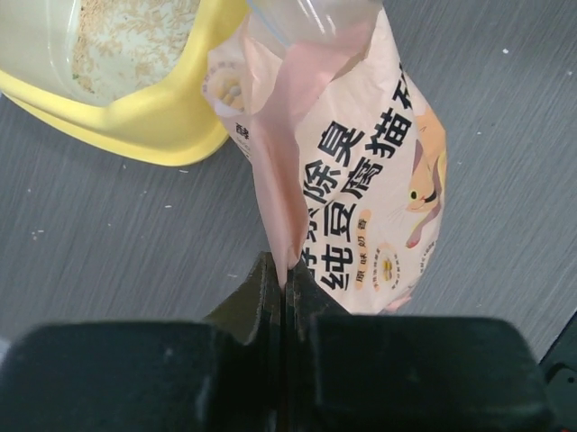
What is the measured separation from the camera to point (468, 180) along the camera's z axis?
360 mm

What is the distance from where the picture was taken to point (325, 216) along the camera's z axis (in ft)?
0.663

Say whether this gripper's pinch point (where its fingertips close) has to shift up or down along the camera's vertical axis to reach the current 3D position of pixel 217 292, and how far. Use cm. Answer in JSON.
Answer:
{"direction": "down", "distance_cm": 7.1}

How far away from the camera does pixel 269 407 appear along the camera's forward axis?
74 millimetres

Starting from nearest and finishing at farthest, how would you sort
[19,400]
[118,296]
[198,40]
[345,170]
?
1. [19,400]
2. [345,170]
3. [198,40]
4. [118,296]

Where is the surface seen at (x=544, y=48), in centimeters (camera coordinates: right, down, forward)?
(24.4, -16.3, 33.5)

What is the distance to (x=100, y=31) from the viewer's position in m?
0.406

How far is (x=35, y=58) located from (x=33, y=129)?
3.87 inches

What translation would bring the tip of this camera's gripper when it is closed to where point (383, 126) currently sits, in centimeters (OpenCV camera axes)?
(5.7, -7.0, 5.2)

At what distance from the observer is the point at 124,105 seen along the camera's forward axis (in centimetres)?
24.9

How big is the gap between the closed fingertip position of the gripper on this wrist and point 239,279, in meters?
0.276

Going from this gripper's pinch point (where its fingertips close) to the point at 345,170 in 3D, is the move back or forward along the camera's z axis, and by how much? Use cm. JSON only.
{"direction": "forward", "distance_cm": 4.7}

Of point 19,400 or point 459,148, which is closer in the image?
point 19,400

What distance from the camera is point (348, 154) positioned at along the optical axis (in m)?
0.193

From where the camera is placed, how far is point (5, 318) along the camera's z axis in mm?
478

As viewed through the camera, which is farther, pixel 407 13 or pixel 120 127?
pixel 407 13

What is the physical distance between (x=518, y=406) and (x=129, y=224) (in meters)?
0.455

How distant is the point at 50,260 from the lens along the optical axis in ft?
1.493

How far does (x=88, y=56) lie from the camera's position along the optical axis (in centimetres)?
41.1

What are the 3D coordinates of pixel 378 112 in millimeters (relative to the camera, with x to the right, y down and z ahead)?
(49, -59, 195)

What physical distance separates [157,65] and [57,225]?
0.786 feet

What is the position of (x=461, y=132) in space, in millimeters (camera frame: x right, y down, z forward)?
(174, -86, 356)

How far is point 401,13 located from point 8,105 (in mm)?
480

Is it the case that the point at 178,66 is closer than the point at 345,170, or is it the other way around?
the point at 345,170

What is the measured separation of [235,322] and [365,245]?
0.166m

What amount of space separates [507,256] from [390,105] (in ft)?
0.837

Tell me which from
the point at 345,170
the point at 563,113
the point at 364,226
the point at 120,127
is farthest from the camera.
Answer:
the point at 563,113
